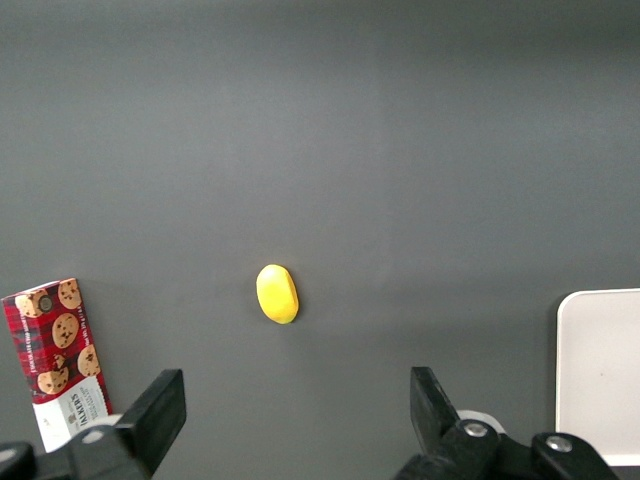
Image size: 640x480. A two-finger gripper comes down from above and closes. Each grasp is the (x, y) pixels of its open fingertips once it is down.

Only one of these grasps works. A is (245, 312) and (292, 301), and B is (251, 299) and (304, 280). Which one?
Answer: B

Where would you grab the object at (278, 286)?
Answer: [[255, 299], [302, 285]]

